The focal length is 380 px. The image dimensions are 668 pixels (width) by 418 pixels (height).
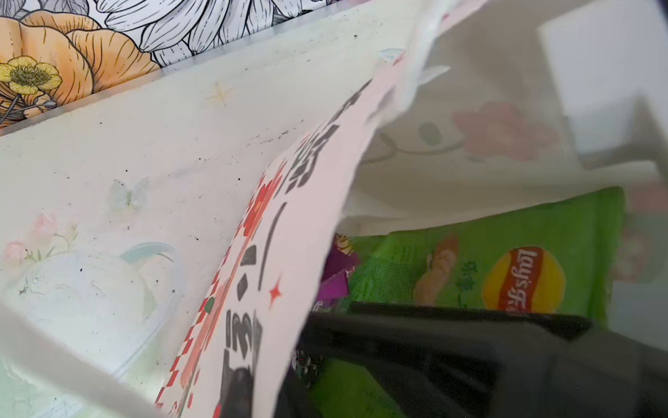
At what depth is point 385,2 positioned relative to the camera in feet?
1.554

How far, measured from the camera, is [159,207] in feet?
1.213

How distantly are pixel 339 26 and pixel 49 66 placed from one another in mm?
342

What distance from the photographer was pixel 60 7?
1.033 ft

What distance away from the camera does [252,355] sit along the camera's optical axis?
92mm

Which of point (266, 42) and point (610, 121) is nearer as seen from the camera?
point (610, 121)

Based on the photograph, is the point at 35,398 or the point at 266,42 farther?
the point at 266,42

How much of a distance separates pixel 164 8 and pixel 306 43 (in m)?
0.168

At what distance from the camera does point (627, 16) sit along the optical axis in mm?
90

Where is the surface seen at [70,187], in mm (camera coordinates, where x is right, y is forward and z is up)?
(-286, 367, 20)

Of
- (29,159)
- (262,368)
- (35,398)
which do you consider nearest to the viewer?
(262,368)

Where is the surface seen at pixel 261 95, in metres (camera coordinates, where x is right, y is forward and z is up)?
(-0.084, 0.421, 0.122)

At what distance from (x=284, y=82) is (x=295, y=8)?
111 millimetres

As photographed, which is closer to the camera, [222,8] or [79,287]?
[79,287]

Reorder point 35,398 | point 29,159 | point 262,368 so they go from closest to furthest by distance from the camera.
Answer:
point 262,368
point 35,398
point 29,159

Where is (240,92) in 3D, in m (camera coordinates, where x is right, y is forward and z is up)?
(-0.110, 0.420, 0.126)

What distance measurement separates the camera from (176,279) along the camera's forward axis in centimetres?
35.0

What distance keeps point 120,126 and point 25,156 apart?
113 mm

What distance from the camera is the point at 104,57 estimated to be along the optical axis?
38.9 cm

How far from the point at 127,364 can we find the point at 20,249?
0.165 metres

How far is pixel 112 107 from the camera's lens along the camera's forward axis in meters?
0.400

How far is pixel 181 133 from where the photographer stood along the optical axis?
15.64 inches

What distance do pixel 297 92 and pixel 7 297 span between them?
360 mm
